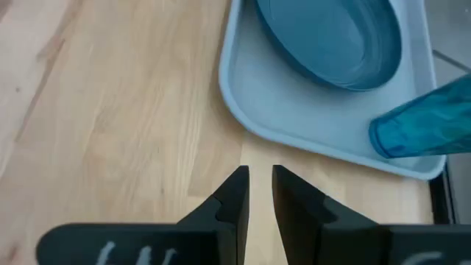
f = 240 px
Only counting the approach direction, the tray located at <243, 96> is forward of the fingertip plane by 16.6 centimeters.
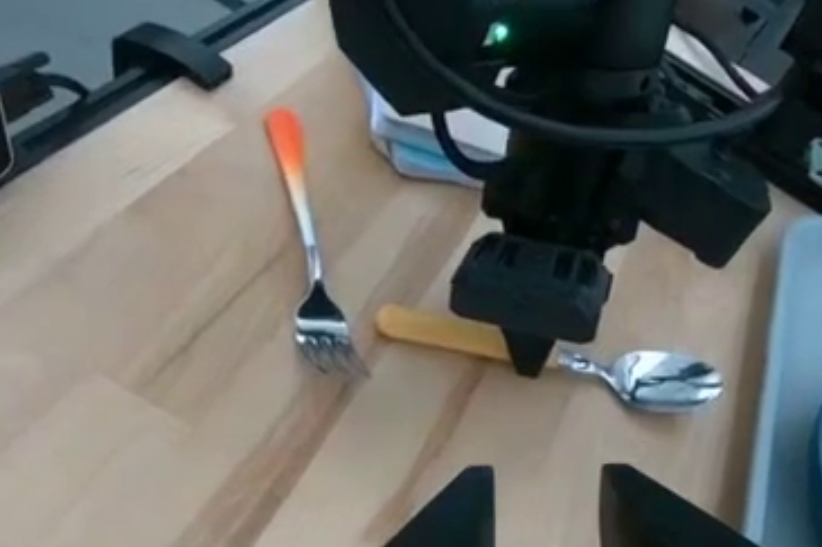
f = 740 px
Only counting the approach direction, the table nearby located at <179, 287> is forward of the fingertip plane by 21.6 centimeters.
